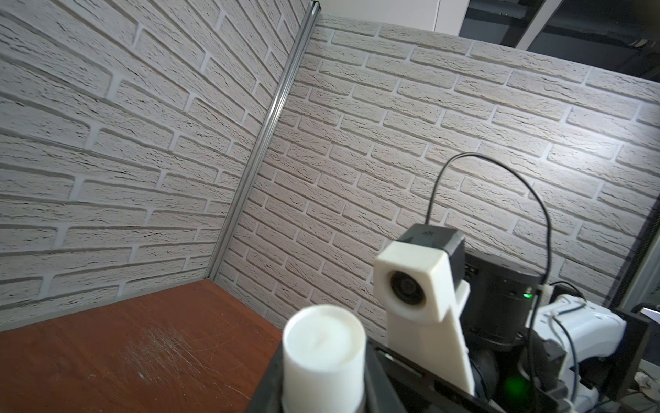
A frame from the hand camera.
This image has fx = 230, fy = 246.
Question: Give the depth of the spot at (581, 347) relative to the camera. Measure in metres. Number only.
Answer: 0.290

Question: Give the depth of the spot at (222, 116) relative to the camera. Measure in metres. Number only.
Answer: 0.648

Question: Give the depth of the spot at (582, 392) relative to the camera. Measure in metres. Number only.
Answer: 0.320

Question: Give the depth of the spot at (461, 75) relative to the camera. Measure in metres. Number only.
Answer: 0.640

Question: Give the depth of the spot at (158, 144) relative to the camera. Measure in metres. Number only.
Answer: 0.528

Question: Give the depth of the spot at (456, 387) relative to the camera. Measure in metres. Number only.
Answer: 0.140

